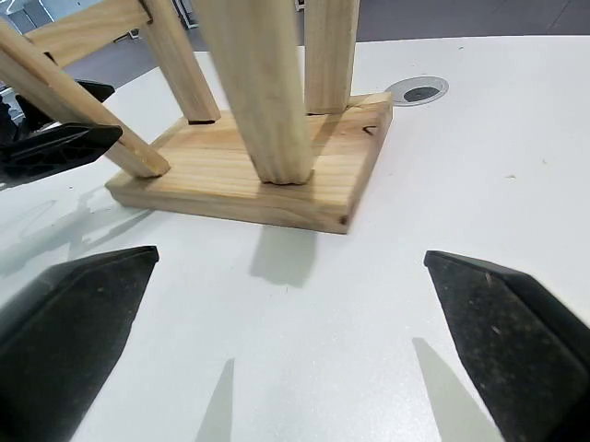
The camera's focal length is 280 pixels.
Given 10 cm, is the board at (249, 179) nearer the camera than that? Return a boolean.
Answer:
False
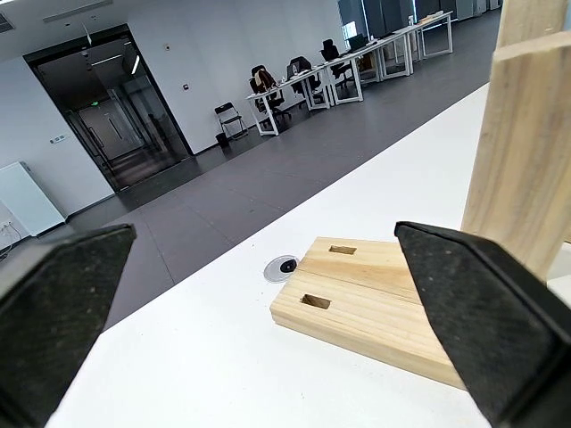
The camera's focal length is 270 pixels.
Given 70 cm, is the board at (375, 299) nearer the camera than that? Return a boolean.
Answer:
True
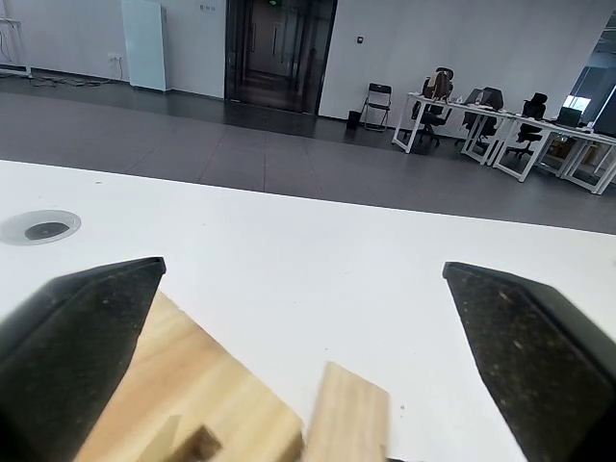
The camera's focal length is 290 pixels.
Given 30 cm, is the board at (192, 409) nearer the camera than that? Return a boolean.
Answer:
True
